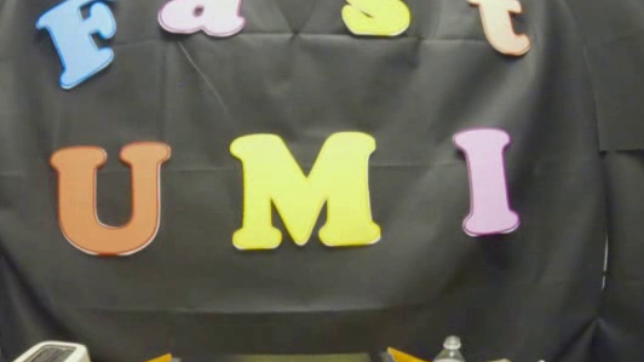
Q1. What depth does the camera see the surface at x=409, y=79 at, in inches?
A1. About 37.2 in

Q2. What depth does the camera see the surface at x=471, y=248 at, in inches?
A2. About 35.8 in

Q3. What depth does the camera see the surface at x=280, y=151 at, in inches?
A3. About 35.2 in

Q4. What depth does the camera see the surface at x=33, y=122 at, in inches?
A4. About 31.3 in

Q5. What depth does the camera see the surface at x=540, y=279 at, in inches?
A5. About 36.3 in

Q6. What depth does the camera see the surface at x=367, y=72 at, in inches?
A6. About 36.4 in

